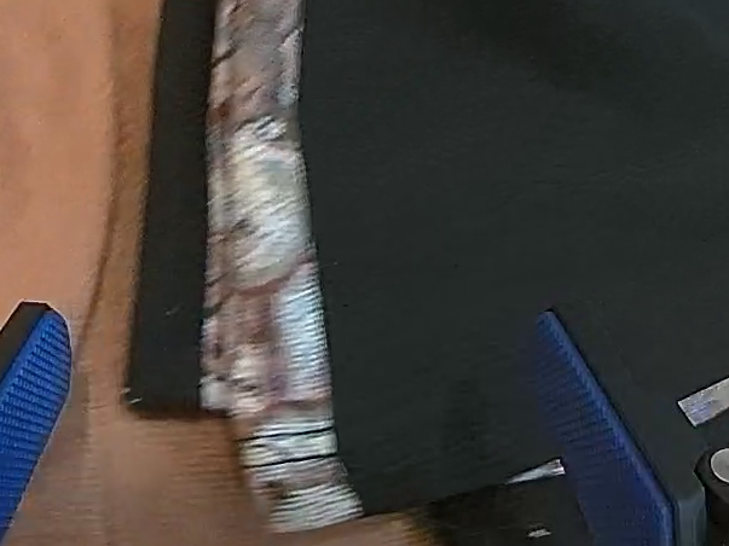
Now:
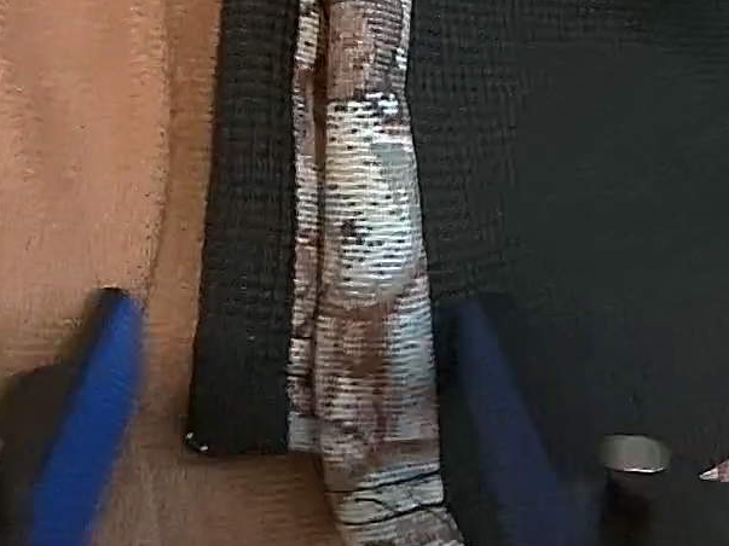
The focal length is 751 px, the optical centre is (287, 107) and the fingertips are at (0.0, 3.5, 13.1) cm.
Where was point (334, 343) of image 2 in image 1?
[236, 318]
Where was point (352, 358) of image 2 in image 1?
[250, 329]
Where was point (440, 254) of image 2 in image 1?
[332, 246]
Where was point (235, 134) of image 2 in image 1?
[164, 157]
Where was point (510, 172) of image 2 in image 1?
[396, 190]
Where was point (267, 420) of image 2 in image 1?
[182, 382]
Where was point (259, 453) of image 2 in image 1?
[178, 409]
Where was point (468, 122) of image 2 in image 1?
[361, 142]
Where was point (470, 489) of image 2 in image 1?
[366, 446]
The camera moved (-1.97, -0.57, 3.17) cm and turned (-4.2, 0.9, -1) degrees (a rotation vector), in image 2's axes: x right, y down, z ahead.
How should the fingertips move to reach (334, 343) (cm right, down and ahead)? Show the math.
Same point in image 1: (236, 318)
Lens distortion: small
With the camera's turn undone = (236, 318) rotated by (4.2, -0.9, 1) degrees = (222, 259)
Parallax in x = 222 - 334 = -112 px
Pixels from centre = 222 - 287 = -65 px
Depth = (focal length * move right - pixels from centre * move ahead) / parallax = (751 * (-1.97) - (-65) * 3.17) / (-112) = (-1479.47 - (-206.05)) / (-112) = -1273.42 / (-112) = 11.4 cm
Right of the camera ≈ 0.7 cm
Down from the camera ≈ 3.7 cm
Offset = (right, down, depth) - fingertips = (0.7, 3.7, 11.4) - (0.0, 3.5, 13.1) = (0.7, 0.2, -1.7) cm
Between the fingers? yes
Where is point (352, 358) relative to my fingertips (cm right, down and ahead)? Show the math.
Same point in image 1: (250, 329)
Lens distortion: small
With the camera's turn undone = (250, 329) rotated by (4.2, -0.9, 1) degrees = (236, 270)
Parallax in x = 236 - 352 = -116 px
Pixels from centre = 236 - 287 = -51 px
Depth = (focal length * move right - pixels from centre * move ahead) / parallax = (751 * (-1.97) - (-51) * 3.17) / (-116) = (-1479.47 - (-161.67)) / (-116) = -1317.8 / (-116) = 11.4 cm
Right of the camera ≈ 1.0 cm
Down from the camera ≈ 4.0 cm
Offset = (right, down, depth) - fingertips = (1.0, 4.0, 11.4) - (0.0, 3.5, 13.1) = (1.0, 0.5, -1.7) cm
Between the fingers? yes
